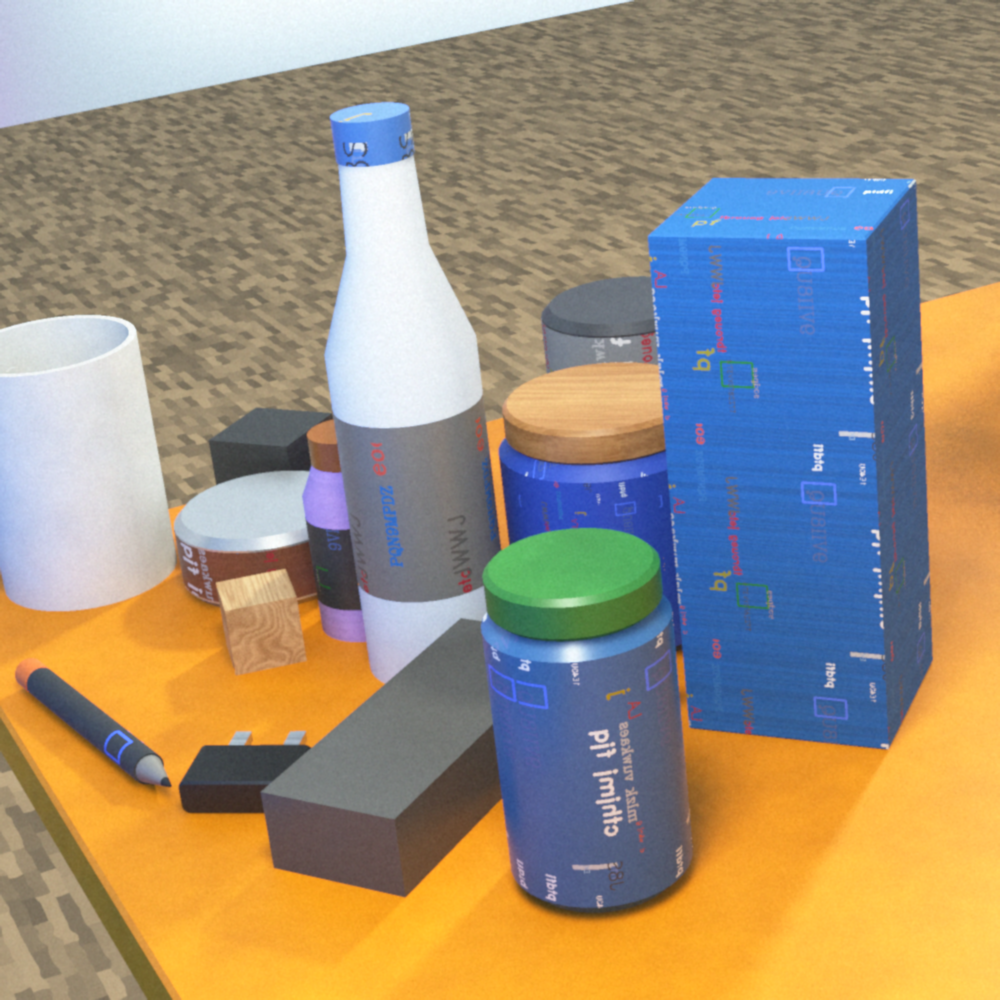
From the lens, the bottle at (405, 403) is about 84 centimetres away.
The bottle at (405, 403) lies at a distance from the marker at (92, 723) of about 18 centimetres.
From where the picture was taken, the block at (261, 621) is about 92 centimetres away.
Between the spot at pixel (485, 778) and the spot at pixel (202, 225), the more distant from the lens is the spot at pixel (202, 225).
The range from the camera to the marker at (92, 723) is 87 centimetres.
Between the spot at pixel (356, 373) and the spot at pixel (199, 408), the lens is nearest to the spot at pixel (356, 373).
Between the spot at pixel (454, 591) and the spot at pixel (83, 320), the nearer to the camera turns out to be the spot at pixel (454, 591).
